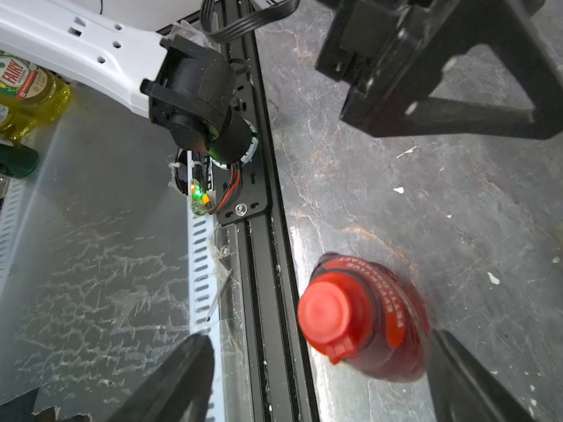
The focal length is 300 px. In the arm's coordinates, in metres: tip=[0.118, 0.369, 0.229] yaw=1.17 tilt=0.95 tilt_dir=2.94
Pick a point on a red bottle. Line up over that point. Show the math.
Red bottle: at (365, 328)
Going straight down, the gripper lands at: (329, 344)
Offset right in the picture: about 0.012 m
Offset up in the picture: about 0.005 m
Picture right, in the arm's axes = (cos(yaw), sin(yaw)) = (cos(1.17), sin(1.17)) = (0.390, 0.921)
Picture up, in the arm's axes = (-sin(yaw), cos(yaw)) = (-0.921, 0.390)
Move = offset right * picture right + offset up * picture up = 0.012 * (0.390, 0.921) + 0.005 * (-0.921, 0.390) = (0.000, 0.013) m
Goal = tip + move = (0.118, 0.369) + (0.000, 0.013) = (0.118, 0.382) m
Distance to move = sqrt(0.000^2 + 0.013^2) = 0.013 m
Lined up before the move (within 0.02 m)? 0.013 < 0.02, so yes
